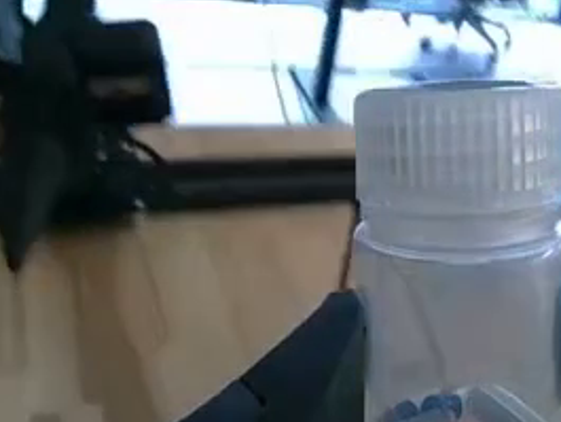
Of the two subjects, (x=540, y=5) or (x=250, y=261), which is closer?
(x=250, y=261)

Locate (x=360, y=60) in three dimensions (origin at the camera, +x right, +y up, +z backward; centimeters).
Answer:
(42.4, 77.8, -353.2)

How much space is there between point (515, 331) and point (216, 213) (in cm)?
63.6

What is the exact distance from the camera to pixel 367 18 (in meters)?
3.987

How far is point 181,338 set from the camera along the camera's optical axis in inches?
22.48

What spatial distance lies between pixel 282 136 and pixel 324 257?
0.730 ft

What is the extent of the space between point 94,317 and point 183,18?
127.89 inches

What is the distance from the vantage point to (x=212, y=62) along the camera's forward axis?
10.542ft

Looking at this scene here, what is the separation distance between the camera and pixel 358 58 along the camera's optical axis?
3.522 meters

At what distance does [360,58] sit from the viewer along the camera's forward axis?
353.1cm

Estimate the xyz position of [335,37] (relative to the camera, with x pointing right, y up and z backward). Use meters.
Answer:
(0.239, 0.731, -2.887)

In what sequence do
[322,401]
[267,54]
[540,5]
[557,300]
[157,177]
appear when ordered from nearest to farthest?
[322,401], [557,300], [157,177], [267,54], [540,5]

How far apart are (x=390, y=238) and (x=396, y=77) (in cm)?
344.5

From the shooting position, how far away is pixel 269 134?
85.5cm

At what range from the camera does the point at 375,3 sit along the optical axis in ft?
12.168

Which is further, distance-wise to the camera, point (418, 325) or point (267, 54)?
point (267, 54)

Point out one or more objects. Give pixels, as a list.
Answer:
- clear bottle (458, 317)

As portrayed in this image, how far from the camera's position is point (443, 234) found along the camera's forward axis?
9.3cm
